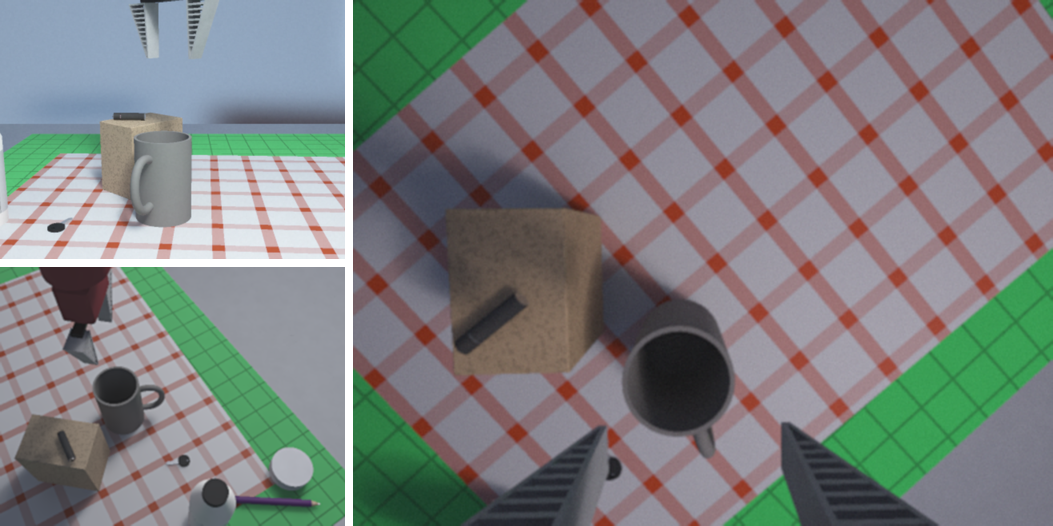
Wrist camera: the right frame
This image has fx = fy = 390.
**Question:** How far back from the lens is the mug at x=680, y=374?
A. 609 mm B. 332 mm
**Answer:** B

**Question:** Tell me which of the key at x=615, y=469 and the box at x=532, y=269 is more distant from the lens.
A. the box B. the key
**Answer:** B

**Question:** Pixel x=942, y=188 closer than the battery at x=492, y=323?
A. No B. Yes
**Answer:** A

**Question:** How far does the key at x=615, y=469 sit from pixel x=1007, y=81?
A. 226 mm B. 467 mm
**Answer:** B

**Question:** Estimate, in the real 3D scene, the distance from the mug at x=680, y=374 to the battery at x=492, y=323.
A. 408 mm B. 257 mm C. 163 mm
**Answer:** C

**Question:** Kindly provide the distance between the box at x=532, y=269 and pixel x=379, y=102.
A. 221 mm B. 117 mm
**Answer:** A

